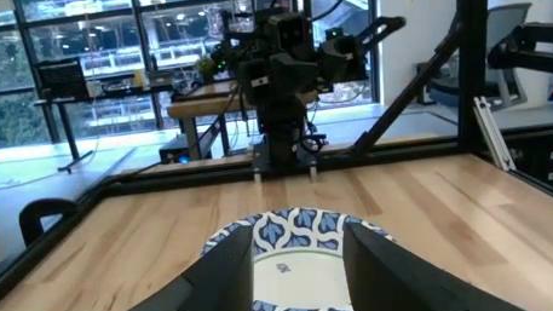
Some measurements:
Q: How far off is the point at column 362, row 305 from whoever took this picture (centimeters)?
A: 9.0
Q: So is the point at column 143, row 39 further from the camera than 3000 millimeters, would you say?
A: yes
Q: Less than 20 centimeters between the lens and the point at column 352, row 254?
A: yes
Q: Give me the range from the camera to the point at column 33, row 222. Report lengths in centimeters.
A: 63.1
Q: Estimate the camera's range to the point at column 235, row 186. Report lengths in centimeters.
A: 73.2
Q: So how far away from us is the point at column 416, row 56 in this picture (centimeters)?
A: 458.6
